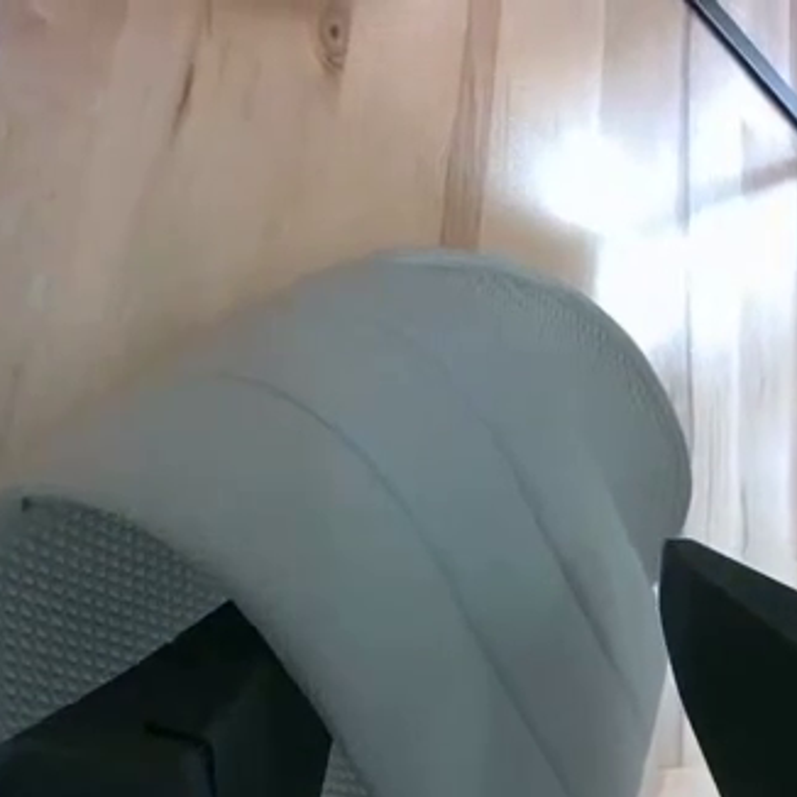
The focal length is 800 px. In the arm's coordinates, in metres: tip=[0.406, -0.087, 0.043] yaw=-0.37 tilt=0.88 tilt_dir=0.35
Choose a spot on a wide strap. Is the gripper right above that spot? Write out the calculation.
Wide strap: at (453, 490)
Going straight down, the gripper lands at: (444, 571)
Gap right in the picture: about 0.004 m
Gap up in the picture: about 0.014 m
Picture right, in the arm's axes = (cos(yaw), sin(yaw)) = (cos(-0.37), sin(-0.37)) = (0.932, -0.362)
Picture up, in the arm's axes = (-sin(yaw), cos(yaw)) = (0.362, 0.932)
Move = gap right * picture right + gap up * picture up = 0.004 * (0.932, -0.362) + 0.014 * (0.362, 0.932) = (0.009, 0.012) m
Target = tip + move = (0.406, -0.087) + (0.009, 0.012) = (0.415, -0.075) m
Length of the move = sqrt(0.009^2 + 0.012^2) = 0.015 m
Lined up (within 0.02 m)? 0.015 < 0.02, so yes
